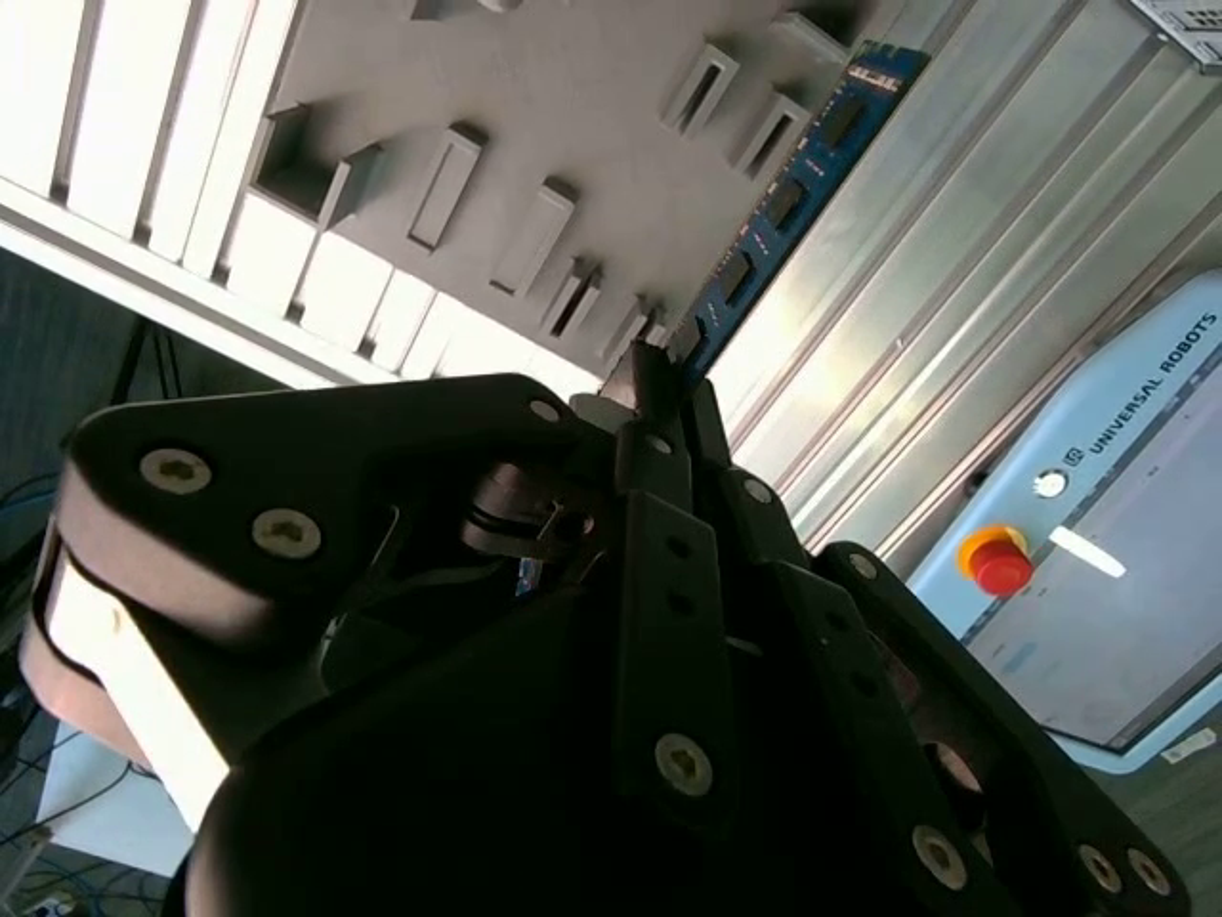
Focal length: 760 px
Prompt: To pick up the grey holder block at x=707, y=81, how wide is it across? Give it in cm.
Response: 1.9 centimeters or so.

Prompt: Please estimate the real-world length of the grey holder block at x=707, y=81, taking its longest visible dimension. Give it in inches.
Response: close to 1.5 inches

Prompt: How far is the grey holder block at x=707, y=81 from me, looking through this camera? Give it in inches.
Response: Maybe 12.2 inches.

